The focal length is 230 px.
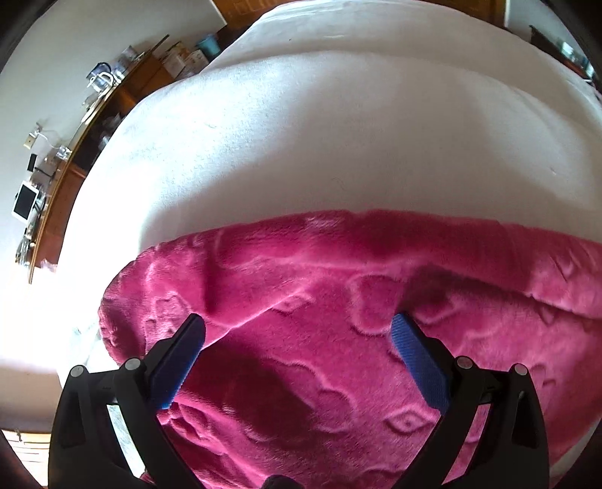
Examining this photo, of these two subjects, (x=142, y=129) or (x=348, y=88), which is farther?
(x=142, y=129)

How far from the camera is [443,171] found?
0.14m

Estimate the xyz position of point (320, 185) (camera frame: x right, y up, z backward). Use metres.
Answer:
(0.016, 0.047, -0.163)

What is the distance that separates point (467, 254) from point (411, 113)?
0.13 meters

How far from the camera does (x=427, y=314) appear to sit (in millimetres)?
100

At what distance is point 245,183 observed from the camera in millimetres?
185

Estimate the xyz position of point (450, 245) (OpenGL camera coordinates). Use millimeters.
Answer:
(71, 2, -94)

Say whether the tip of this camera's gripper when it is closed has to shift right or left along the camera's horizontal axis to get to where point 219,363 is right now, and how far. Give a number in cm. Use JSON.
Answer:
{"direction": "left", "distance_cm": 5.2}

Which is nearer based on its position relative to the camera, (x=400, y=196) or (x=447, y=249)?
(x=447, y=249)

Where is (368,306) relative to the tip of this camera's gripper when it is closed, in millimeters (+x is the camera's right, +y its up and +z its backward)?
(36, 6, 16)

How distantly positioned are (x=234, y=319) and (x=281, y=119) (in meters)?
0.17

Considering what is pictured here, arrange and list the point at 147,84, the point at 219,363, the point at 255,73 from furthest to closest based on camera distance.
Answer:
1. the point at 147,84
2. the point at 255,73
3. the point at 219,363

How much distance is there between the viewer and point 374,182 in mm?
151

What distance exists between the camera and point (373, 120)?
160mm

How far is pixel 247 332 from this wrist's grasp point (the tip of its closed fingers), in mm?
36

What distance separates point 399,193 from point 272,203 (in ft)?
0.30

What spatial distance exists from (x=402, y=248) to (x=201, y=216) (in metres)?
0.17

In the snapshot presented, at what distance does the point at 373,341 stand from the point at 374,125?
0.15 m

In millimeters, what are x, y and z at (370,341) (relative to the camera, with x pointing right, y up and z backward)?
(39, -49, -116)

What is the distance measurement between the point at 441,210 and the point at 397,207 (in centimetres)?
3.1

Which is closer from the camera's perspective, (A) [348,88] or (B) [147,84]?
(A) [348,88]

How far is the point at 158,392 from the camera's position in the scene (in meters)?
0.06

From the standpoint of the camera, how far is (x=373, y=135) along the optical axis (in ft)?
0.52

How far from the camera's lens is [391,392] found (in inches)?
4.11

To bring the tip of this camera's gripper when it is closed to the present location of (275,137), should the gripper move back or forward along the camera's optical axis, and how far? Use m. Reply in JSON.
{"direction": "forward", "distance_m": 0.054}

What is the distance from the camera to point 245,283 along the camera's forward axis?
125 mm

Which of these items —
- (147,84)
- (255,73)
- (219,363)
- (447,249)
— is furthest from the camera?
(147,84)
